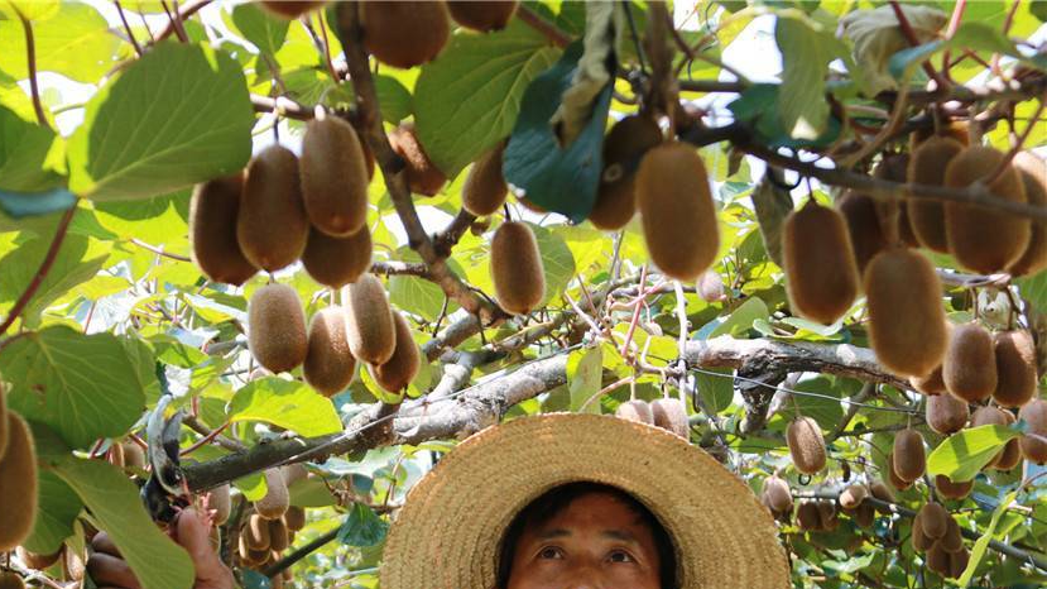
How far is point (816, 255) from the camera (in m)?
0.784
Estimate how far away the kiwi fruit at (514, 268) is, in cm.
116.7
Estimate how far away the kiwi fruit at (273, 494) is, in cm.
214.8
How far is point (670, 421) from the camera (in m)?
1.892
